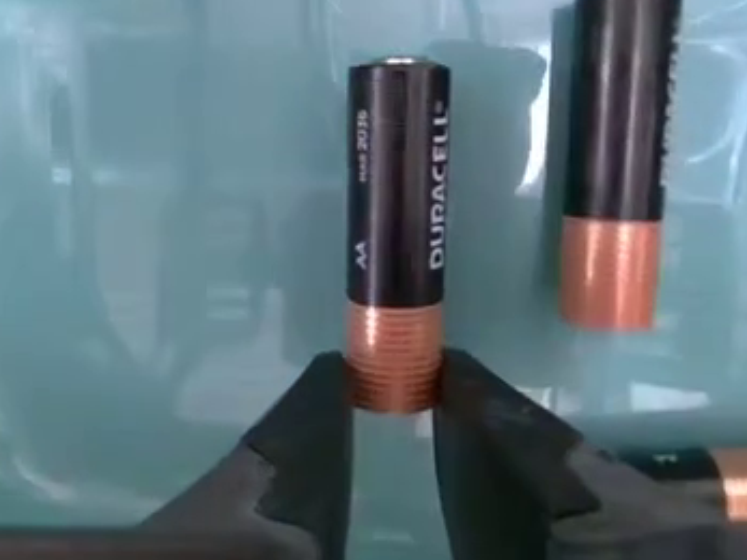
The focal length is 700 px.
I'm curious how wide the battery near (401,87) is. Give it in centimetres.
Approximately 1.2 centimetres
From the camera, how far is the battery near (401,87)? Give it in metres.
Approximately 0.085 metres
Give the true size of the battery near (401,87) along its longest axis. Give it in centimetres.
Approximately 4.6 centimetres
